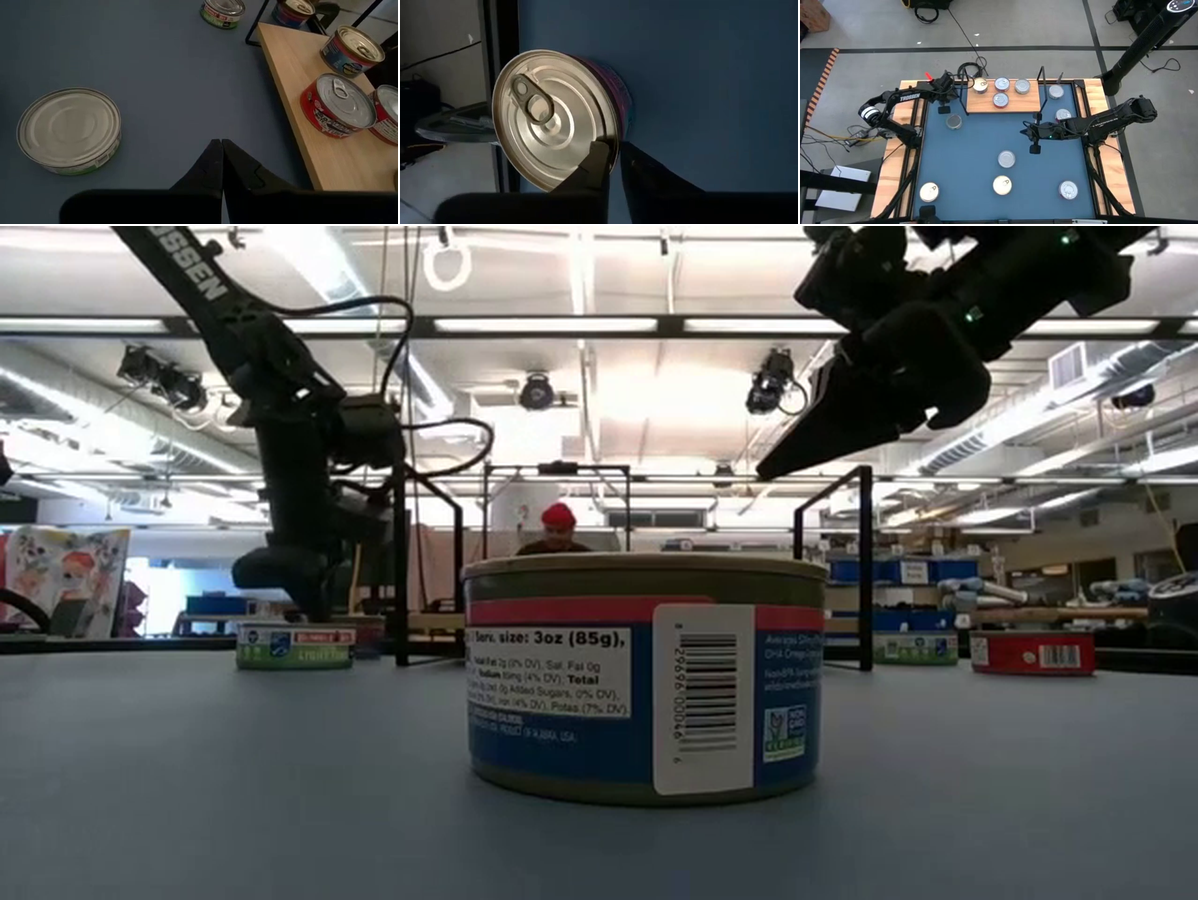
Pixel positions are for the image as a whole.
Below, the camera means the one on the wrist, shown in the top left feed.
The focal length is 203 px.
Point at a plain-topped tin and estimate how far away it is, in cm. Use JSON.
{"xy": [68, 132], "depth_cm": 18.7}
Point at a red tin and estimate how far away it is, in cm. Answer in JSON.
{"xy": [339, 102], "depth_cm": 25.4}
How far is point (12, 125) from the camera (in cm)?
20.6
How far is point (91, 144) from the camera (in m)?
0.19
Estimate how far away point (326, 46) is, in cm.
34.7
